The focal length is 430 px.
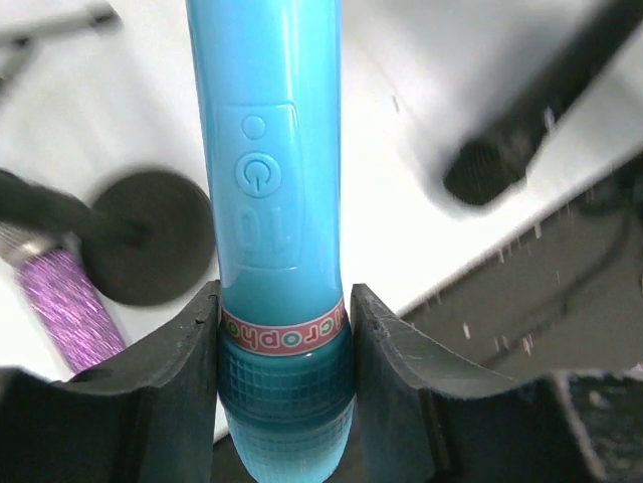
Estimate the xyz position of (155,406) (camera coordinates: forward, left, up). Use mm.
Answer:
(67, 26, -26)

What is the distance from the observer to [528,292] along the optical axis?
0.32m

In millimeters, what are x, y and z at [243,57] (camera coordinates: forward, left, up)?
(85, 16, 36)

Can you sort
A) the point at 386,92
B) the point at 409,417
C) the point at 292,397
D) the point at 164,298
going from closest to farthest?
the point at 409,417, the point at 292,397, the point at 164,298, the point at 386,92

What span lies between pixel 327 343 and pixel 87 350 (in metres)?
0.25

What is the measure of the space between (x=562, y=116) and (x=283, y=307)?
282 millimetres

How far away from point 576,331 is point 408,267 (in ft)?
0.41

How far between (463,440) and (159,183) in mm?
318

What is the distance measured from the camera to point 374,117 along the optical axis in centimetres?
34.1

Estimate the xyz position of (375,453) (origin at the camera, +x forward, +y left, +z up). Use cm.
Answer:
(10.9, -1.3, -5.3)

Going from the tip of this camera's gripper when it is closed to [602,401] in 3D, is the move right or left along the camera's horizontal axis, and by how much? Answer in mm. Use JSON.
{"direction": "right", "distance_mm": 32}

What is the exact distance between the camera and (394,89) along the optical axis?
13.49 inches

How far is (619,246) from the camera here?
322mm

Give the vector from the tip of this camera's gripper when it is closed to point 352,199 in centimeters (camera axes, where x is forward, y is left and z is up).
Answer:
(18.5, -3.3, 5.1)

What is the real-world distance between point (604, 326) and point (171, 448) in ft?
1.09

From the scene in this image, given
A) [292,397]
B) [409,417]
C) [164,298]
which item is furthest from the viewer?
[164,298]

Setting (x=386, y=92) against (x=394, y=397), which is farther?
(x=386, y=92)

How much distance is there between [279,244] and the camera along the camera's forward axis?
3.96 inches

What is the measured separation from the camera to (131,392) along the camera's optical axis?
0.06 meters

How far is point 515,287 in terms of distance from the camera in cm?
32.2

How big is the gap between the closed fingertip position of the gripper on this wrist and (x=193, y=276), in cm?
19.1

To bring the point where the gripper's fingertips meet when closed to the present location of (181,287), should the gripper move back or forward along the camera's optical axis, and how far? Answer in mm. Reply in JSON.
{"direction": "forward", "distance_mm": 169}

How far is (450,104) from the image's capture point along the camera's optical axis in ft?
1.12

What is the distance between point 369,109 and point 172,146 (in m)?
0.16

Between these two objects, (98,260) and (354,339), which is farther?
(98,260)

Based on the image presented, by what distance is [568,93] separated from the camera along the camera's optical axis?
0.30m

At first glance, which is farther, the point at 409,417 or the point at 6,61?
the point at 6,61
